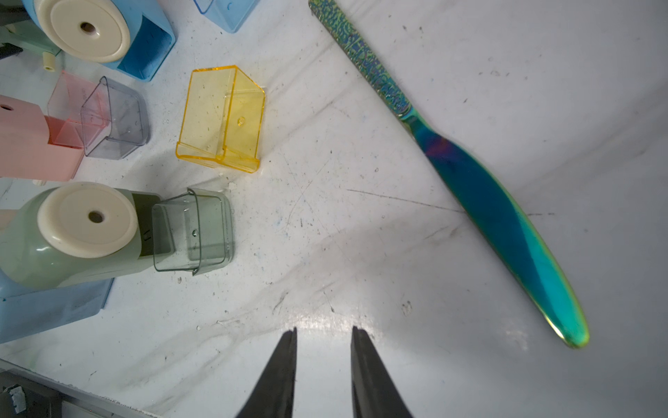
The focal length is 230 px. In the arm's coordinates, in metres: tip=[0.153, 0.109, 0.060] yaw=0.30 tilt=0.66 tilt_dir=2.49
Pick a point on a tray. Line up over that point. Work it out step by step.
Tray: pixel (193, 232)
Where the gripper would land: (361, 303)
Error right in the picture ≈ -0.118 m
Error up in the picture ≈ 0.039 m
Picture right, in the arm's axes = (cos(yaw), sin(yaw)) = (cos(0.30), sin(0.30)) = (0.955, 0.296)
Picture up, in the arm's axes = (-sin(yaw), cos(yaw)) = (-0.296, 0.955)
Move = error right * picture right + error up * picture up = -0.118 * (0.955, 0.296) + 0.039 * (-0.296, 0.955) = (-0.124, 0.002) m
Goal = tip + move = (0.153, 0.109) + (-0.124, 0.002) = (0.029, 0.111) m
Length of the move = sqrt((-0.124)^2 + 0.002^2) = 0.124 m
Lined up already (within 0.02 m)? 0.124 >= 0.02, so no
